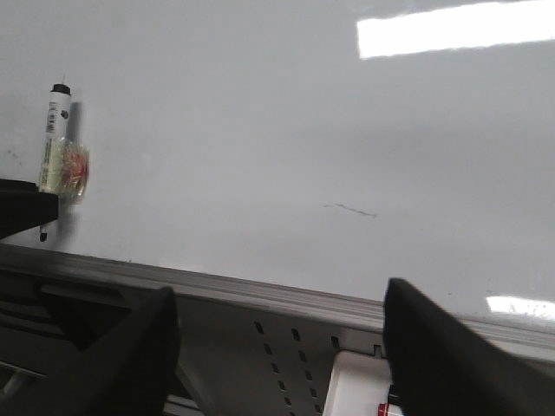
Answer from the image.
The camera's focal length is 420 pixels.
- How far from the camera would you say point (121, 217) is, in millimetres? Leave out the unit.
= 349
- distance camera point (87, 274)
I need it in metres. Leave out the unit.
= 0.350
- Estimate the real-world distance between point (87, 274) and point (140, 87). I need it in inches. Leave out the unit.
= 6.3
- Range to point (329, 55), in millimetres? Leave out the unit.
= 302
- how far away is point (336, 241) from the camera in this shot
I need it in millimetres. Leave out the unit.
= 289
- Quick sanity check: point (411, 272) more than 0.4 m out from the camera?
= No
